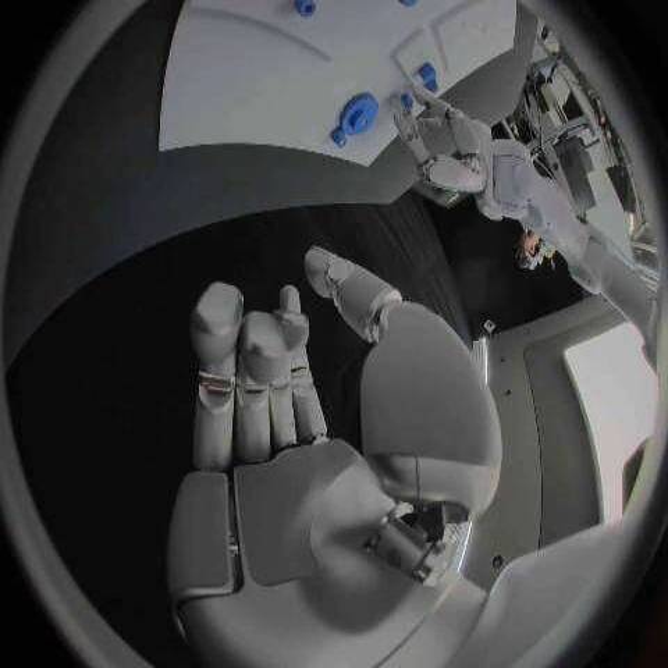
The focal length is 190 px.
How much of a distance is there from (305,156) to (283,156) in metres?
0.043

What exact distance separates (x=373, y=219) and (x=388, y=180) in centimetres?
101.0

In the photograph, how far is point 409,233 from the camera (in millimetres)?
1842

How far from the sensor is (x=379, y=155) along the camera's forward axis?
33.9cm

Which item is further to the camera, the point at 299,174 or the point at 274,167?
the point at 299,174

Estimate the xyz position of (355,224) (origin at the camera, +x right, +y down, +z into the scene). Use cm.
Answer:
(19.2, -62.3, 125.2)

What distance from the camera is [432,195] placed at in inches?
46.79

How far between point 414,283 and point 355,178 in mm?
1525

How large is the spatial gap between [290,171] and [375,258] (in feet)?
3.828

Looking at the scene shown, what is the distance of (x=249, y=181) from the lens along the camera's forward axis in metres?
0.224

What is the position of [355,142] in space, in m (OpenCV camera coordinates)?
(0.047, -0.269, 0.263)

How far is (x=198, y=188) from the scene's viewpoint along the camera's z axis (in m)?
0.173

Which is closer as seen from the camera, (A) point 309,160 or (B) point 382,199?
(A) point 309,160

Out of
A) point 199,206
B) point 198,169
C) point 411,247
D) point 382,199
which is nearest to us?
point 198,169

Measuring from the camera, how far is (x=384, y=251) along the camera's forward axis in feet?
4.724

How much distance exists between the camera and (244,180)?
0.215m

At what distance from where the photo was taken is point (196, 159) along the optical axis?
13.9 centimetres

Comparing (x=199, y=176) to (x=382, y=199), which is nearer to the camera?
(x=199, y=176)

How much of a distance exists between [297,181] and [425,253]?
221.6 cm

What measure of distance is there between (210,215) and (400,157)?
1.506 feet

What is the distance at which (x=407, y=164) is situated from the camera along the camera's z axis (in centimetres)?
44.3

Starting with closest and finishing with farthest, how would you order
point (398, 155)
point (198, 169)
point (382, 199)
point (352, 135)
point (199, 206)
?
point (198, 169)
point (199, 206)
point (352, 135)
point (398, 155)
point (382, 199)

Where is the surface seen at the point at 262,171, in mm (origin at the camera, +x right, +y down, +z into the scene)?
(-97, -187, 223)
